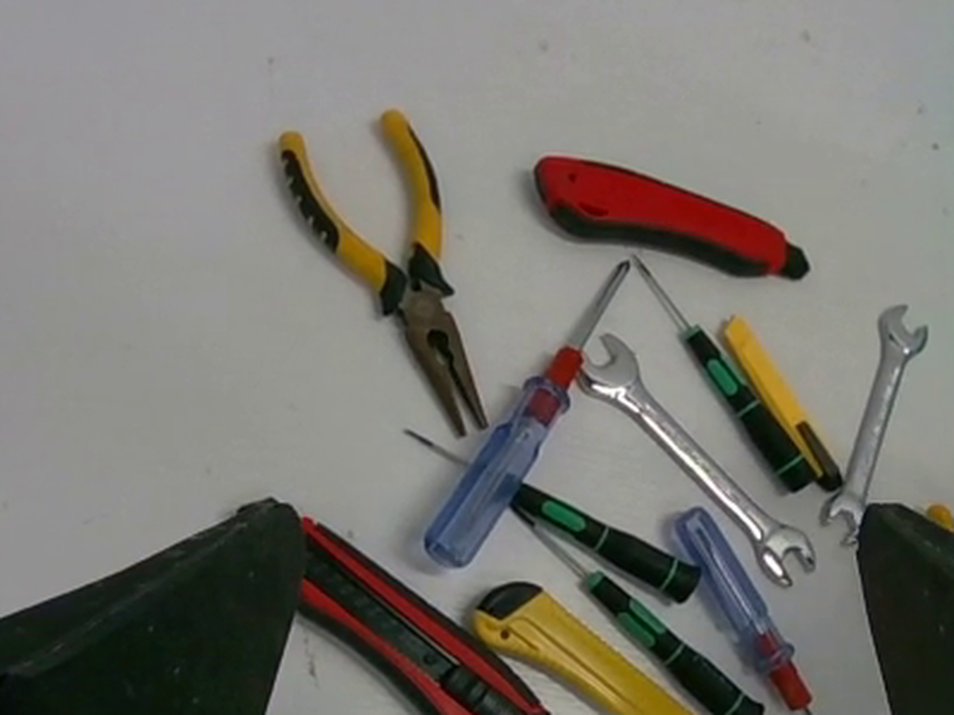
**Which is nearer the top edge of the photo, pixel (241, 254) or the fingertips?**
Pixel (241, 254) is closer to the top edge than the fingertips.

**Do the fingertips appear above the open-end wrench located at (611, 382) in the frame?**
No.

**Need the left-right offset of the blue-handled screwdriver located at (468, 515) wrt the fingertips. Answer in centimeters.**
About 5.4 cm to the left.

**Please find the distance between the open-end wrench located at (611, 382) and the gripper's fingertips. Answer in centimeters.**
30.1 cm.

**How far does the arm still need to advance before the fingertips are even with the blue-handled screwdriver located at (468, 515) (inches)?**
Approx. 5.1 in.

